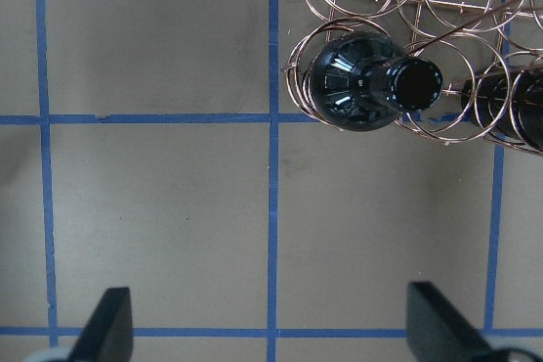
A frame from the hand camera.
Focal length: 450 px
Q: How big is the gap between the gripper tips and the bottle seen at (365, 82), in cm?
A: 16
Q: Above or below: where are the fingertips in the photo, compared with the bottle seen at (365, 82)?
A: below
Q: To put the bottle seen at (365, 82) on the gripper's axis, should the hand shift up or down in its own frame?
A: up
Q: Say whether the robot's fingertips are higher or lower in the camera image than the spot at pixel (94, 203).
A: lower
